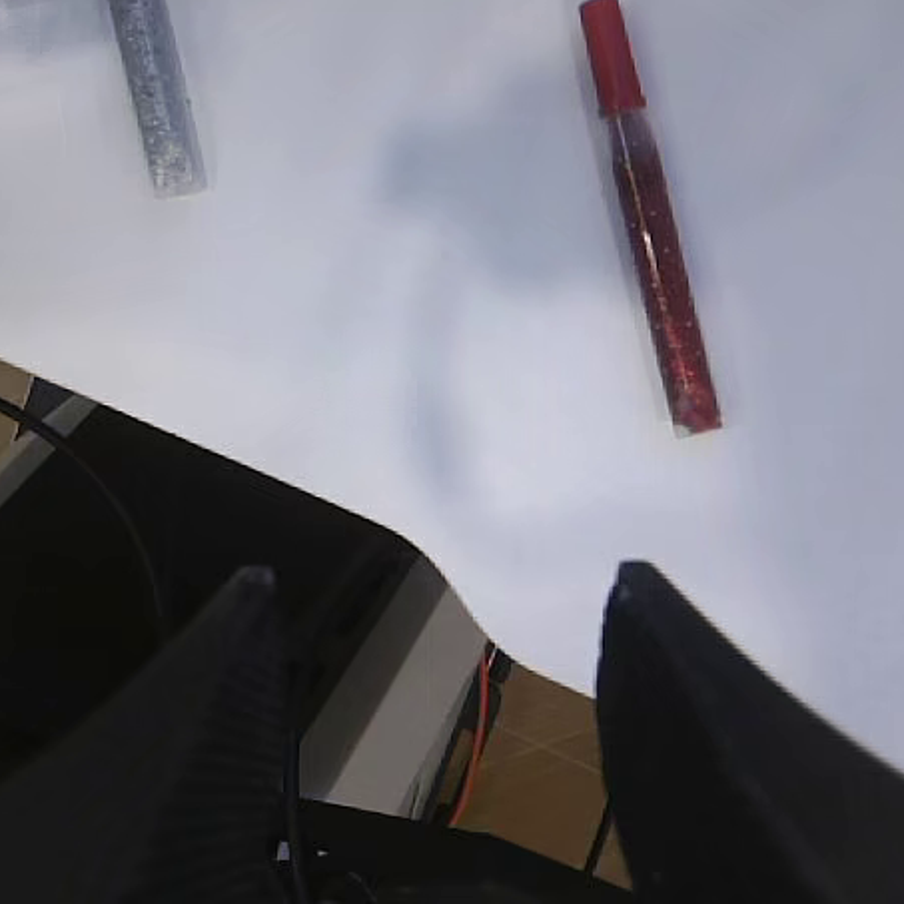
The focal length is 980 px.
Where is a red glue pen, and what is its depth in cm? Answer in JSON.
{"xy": [651, 226], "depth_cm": 28.6}
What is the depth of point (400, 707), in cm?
77.3
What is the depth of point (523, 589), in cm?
31.5
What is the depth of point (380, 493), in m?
0.32
